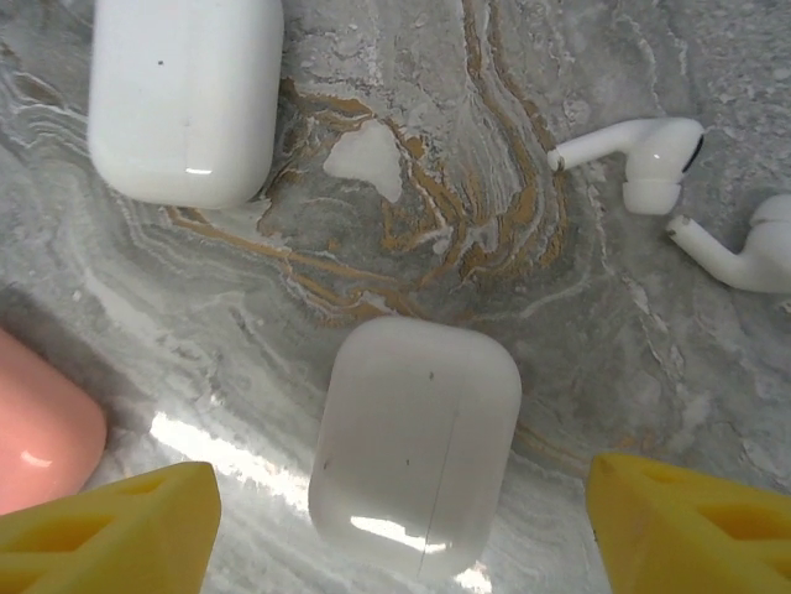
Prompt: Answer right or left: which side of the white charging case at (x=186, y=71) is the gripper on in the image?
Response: Right

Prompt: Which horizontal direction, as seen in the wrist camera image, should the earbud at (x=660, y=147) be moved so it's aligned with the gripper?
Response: Left

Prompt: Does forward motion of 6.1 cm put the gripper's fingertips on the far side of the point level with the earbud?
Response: Yes

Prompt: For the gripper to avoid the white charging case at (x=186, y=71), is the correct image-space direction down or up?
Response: Down

